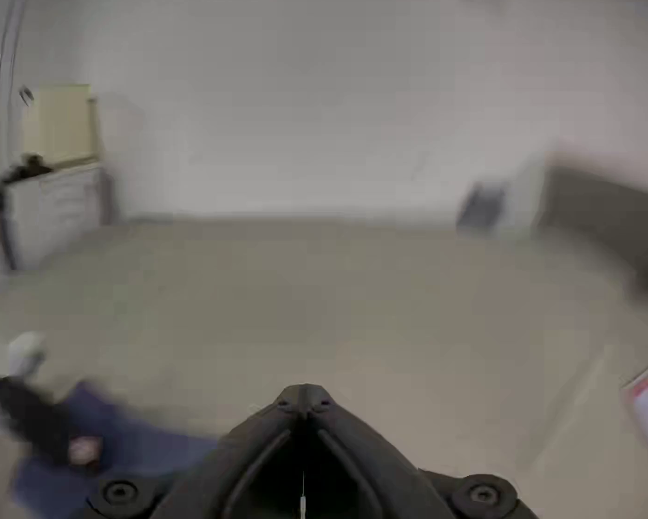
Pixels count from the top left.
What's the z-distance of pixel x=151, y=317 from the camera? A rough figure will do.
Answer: around 384 millimetres
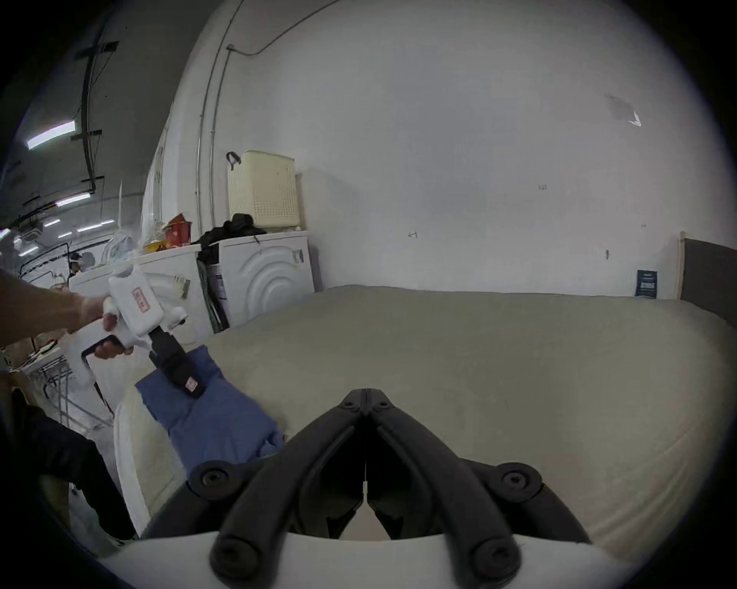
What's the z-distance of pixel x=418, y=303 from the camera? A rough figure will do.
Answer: around 799 millimetres
